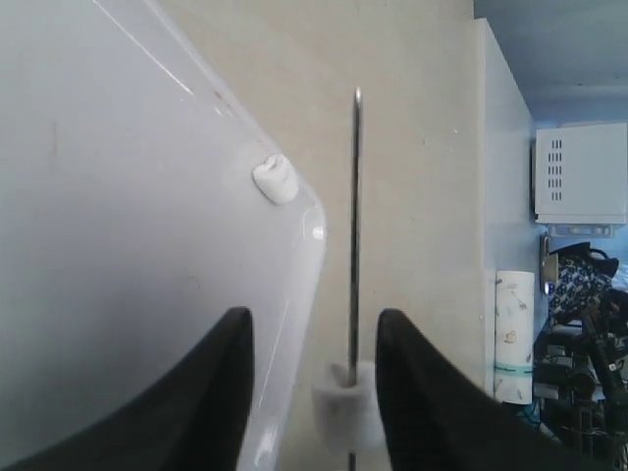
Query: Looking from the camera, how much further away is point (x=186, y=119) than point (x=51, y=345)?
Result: About 0.059 m
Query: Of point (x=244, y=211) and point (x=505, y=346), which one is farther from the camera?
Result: Point (x=505, y=346)
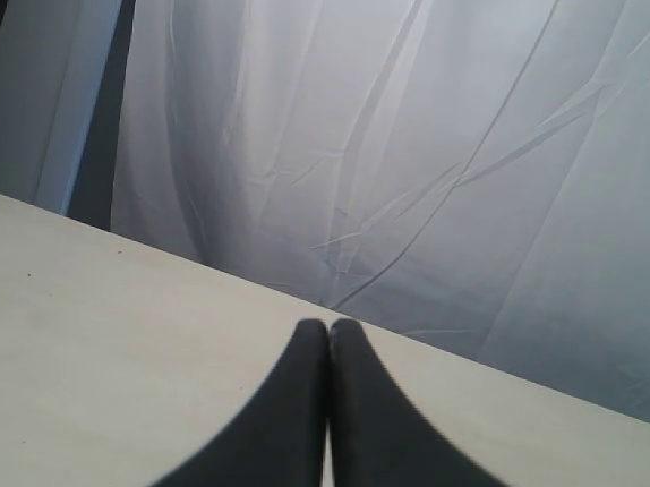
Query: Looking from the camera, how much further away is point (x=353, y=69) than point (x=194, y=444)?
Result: About 0.332 m
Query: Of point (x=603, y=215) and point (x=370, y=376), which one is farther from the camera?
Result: Point (x=603, y=215)
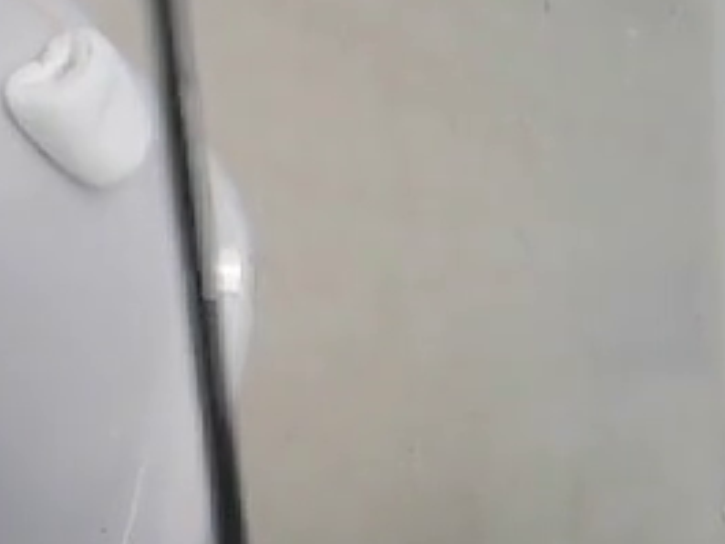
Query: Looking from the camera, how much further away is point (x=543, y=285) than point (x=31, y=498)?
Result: About 0.286 m
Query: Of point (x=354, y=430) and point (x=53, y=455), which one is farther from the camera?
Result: Point (x=354, y=430)
